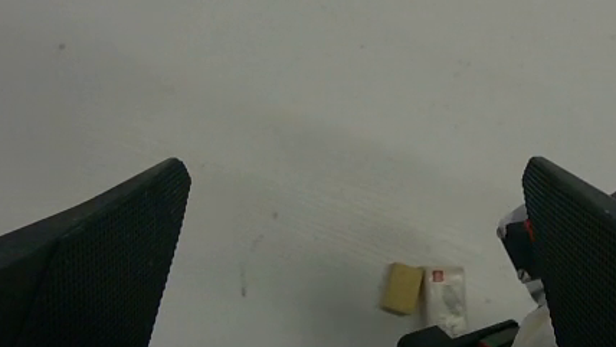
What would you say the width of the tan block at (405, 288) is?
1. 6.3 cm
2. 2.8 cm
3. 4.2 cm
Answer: 2. 2.8 cm
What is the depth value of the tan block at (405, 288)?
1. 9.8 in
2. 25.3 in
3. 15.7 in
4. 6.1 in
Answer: 3. 15.7 in
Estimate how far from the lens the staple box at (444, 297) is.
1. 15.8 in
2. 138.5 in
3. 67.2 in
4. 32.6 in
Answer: 1. 15.8 in
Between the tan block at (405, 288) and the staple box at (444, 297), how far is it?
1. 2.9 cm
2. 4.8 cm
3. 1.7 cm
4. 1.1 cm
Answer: 1. 2.9 cm
